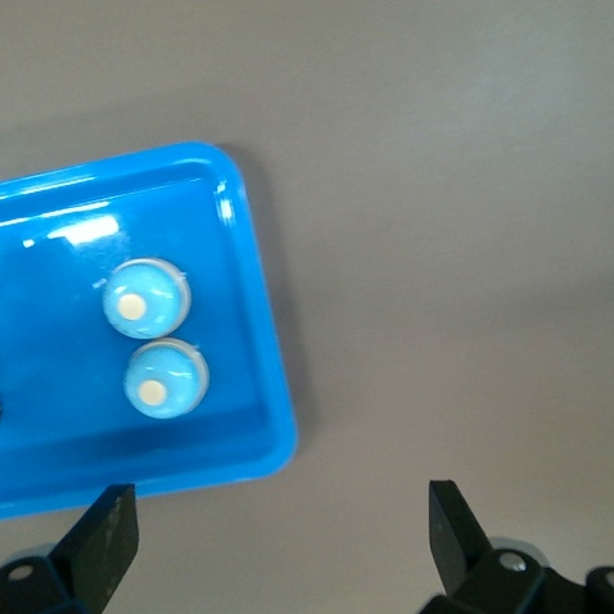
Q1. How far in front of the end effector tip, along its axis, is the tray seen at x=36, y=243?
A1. Roughly 247 mm.

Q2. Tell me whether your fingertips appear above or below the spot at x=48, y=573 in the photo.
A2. Above.

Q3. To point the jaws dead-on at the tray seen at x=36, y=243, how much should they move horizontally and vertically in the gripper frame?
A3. Left: 211 mm, up: 86 mm.

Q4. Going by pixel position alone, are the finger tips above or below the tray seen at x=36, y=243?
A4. Below.

